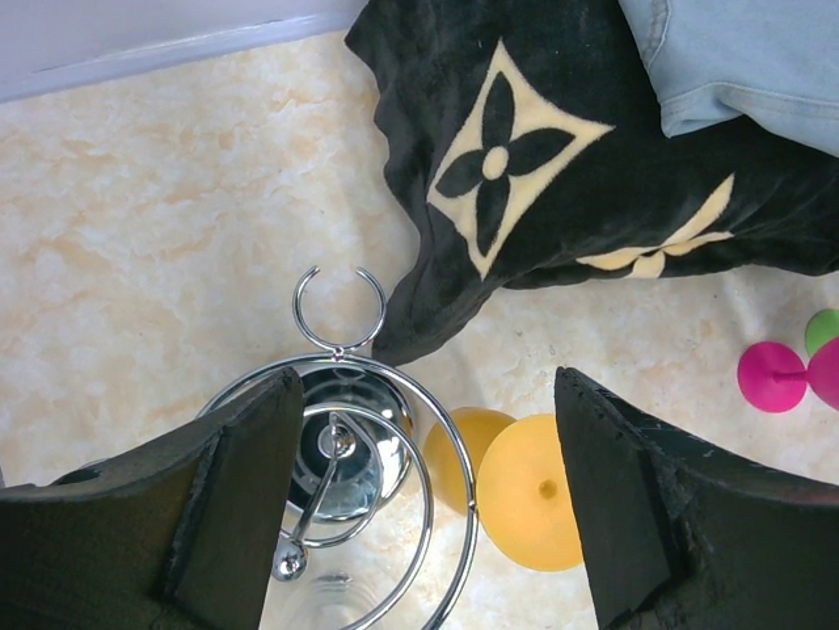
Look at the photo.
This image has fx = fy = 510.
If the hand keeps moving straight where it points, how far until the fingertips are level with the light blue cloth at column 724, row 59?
25.0 cm from the fingertips.
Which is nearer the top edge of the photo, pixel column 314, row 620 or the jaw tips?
The jaw tips are closer to the top edge than pixel column 314, row 620.
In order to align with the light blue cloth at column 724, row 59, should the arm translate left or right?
Right, judging by the image.
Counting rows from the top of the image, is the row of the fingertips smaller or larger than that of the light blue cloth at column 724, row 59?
The row number is larger for the fingertips.
